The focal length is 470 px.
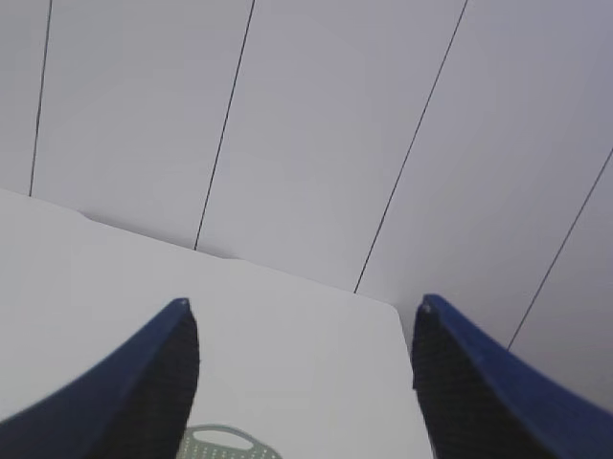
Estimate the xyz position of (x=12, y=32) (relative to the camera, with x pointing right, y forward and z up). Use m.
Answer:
(-0.610, 0.976, 0.367)

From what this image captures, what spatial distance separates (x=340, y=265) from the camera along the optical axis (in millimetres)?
1101

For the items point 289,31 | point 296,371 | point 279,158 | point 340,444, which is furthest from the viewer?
point 279,158

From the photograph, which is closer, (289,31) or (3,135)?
(289,31)

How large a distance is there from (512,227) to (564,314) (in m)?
0.259

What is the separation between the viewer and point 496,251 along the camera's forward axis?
1055mm

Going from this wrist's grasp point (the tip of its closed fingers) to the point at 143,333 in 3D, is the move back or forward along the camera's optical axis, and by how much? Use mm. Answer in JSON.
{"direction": "back", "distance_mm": 25}

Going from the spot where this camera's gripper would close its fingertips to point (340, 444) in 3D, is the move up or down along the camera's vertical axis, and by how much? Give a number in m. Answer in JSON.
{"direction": "down", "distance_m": 0.316}

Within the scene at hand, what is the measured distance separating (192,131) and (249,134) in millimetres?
123

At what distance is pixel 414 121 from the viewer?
96.7 centimetres

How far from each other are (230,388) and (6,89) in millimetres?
806

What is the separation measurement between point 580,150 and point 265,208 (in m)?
0.669

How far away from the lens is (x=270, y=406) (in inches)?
28.19

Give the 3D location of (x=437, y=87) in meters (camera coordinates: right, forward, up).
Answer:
(0.257, 0.940, 0.246)

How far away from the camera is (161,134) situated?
1022 millimetres

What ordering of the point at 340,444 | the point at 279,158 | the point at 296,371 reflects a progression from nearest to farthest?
the point at 340,444 → the point at 296,371 → the point at 279,158

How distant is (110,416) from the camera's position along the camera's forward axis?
2.75 inches

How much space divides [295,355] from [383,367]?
17.4cm

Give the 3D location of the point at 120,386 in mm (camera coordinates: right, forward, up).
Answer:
(-31, 78, -29)

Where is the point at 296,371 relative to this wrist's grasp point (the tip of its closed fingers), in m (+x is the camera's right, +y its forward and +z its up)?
(-0.019, 0.686, -0.251)

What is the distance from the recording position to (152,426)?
8.7 cm

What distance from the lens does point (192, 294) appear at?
93.1 centimetres

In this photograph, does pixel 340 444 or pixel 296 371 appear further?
pixel 296 371

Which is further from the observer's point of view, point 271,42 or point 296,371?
point 271,42

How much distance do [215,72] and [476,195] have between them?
60.6 centimetres

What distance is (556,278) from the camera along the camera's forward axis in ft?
3.503

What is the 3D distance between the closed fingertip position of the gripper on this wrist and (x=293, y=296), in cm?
92.5
